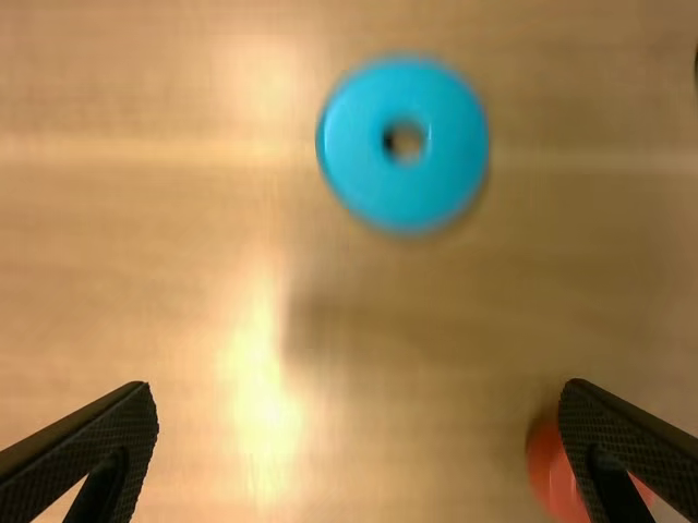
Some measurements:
the point at (63, 275) depth from viewpoint	17.6 centimetres
the point at (416, 366) depth from viewpoint	16.9 centimetres
the point at (250, 473) depth from viewpoint	17.5 centimetres
the point at (31, 304) depth from viewpoint	17.7 centimetres
the point at (205, 253) depth from viewpoint	17.2 centimetres
the point at (373, 494) depth from viewpoint	17.2 centimetres
the point at (287, 114) camera range	16.8 centimetres
line length the point at (250, 473) to the point at (373, 494)	5.1 centimetres
